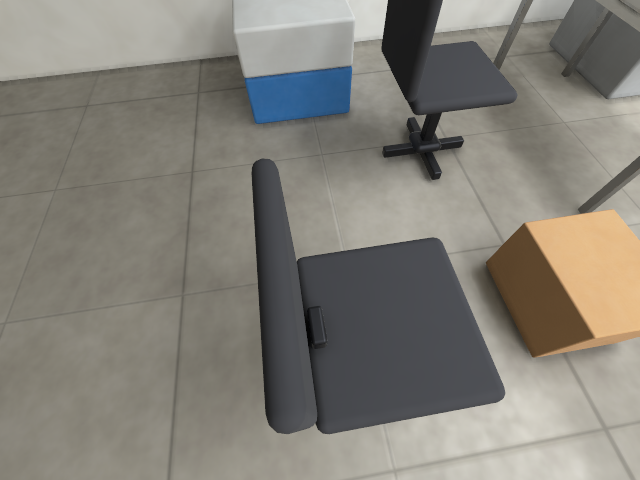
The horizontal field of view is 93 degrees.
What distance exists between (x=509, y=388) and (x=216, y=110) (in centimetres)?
230.5

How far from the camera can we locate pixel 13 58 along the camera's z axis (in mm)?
2271

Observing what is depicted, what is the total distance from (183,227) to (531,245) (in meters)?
1.617

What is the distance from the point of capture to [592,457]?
3.556 feet

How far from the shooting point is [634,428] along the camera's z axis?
112.5 centimetres

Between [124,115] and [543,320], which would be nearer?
[543,320]

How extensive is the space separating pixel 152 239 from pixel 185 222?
18.4cm

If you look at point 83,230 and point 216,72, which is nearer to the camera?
point 83,230

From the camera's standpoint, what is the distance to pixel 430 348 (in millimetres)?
792

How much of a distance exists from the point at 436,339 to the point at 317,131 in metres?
1.582

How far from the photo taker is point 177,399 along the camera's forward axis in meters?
1.212

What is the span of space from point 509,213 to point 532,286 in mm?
576

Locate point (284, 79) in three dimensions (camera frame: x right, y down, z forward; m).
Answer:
(-0.211, -0.955, 1.811)

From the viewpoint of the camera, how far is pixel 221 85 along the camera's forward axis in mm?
2296

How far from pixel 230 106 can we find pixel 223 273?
131.0cm

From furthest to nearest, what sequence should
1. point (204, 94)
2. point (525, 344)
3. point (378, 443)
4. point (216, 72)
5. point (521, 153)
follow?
point (216, 72), point (204, 94), point (521, 153), point (525, 344), point (378, 443)

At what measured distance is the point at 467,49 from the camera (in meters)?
1.518

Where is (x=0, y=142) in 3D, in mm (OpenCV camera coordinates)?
(-2127, -649, 2026)

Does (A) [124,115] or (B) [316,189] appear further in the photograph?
(A) [124,115]

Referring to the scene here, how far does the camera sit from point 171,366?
127.6cm

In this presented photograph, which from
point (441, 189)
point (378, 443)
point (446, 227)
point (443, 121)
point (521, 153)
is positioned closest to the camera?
point (378, 443)

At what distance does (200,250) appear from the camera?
1.561 m

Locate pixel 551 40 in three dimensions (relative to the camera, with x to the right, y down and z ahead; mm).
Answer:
(1849, -1593, 2431)
